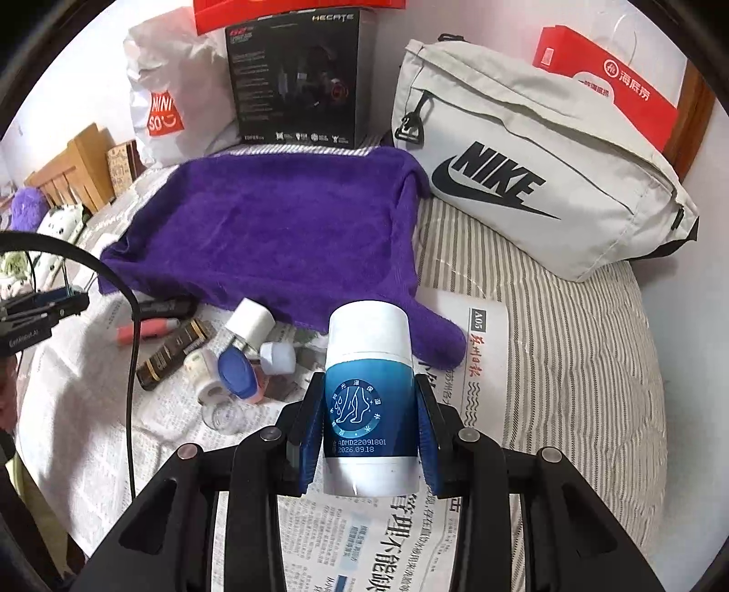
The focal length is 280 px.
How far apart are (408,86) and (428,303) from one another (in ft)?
0.823

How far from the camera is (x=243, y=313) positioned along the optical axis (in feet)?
0.640

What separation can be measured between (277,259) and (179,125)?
0.327 meters

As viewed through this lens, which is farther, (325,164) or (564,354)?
(325,164)

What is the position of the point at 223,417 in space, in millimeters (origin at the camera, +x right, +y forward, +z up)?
(-107, 174, -78)

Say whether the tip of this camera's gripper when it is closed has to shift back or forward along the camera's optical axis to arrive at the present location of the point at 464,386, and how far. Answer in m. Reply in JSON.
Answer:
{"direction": "forward", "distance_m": 0.063}

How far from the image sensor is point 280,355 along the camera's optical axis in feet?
0.608

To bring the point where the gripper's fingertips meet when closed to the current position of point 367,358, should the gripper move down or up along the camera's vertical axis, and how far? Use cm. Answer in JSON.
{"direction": "up", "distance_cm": 2.0}

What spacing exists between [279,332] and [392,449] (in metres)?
0.157

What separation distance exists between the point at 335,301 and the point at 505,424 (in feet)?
0.511

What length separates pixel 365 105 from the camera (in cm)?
35.9

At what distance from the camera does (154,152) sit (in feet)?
1.093

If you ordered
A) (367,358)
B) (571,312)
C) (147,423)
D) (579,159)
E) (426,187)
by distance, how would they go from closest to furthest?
1. (367,358)
2. (147,423)
3. (579,159)
4. (571,312)
5. (426,187)

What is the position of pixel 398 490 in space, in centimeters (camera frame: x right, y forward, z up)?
(0.9, 7.7, -5.9)

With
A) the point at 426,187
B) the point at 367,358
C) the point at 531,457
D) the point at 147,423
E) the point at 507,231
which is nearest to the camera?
the point at 531,457

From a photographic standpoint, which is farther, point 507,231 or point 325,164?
point 325,164

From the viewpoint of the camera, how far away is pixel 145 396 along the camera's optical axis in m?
0.171

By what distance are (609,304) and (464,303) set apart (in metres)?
0.216

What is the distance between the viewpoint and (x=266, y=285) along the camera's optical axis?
0.635 ft

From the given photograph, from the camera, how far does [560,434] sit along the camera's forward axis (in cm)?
17.4

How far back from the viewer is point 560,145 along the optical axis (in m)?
0.187

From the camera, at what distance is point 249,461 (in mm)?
61

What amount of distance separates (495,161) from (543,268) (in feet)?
0.435

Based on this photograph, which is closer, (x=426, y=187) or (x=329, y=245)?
(x=329, y=245)

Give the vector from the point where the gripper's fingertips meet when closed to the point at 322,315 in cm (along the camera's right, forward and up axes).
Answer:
(-3.6, 7.4, 3.2)

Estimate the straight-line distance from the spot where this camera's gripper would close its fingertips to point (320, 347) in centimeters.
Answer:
9.0

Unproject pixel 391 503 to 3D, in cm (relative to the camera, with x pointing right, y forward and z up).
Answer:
(1.3, 14.7, -12.3)
